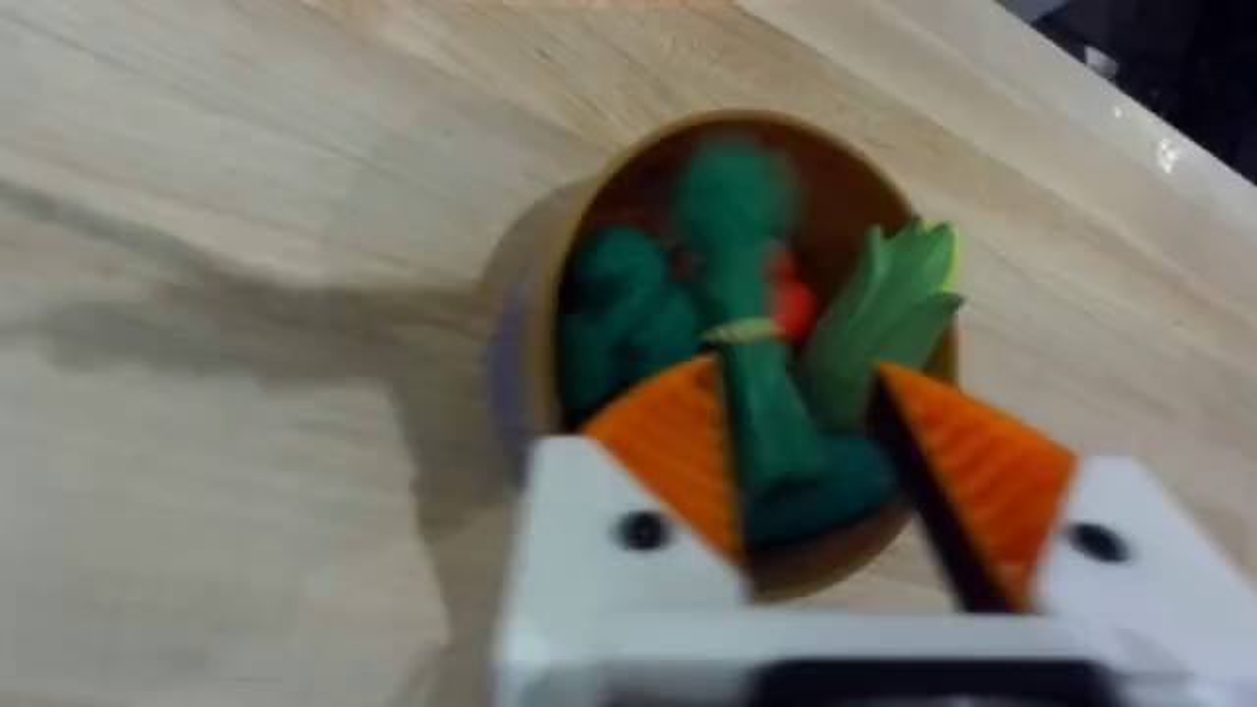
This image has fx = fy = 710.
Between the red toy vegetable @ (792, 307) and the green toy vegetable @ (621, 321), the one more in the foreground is the green toy vegetable.
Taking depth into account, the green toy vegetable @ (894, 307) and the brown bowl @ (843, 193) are 4.2 cm apart.
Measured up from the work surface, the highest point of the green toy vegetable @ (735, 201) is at 10.3 cm.
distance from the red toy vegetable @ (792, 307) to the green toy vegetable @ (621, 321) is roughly 6.9 cm
